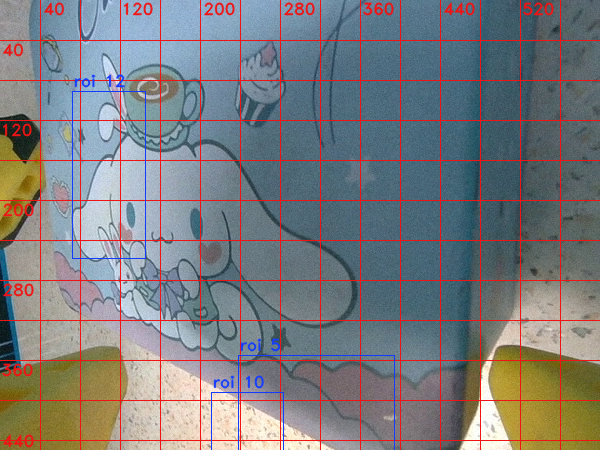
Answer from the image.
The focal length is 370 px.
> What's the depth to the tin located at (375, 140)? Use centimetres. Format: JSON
{"result_cm": 6.3}
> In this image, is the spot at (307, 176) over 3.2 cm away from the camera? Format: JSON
{"result": true}
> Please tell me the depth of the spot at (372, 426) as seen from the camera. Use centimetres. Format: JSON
{"result_cm": 7.2}
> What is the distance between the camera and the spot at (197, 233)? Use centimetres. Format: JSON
{"result_cm": 9.6}
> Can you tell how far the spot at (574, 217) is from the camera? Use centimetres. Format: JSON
{"result_cm": 10.7}
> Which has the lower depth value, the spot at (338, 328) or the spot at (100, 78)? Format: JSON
{"result": "spot at (338, 328)"}
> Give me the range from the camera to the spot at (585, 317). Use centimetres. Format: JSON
{"result_cm": 10.8}
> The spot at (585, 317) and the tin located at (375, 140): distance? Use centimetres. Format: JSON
{"result_cm": 9.5}
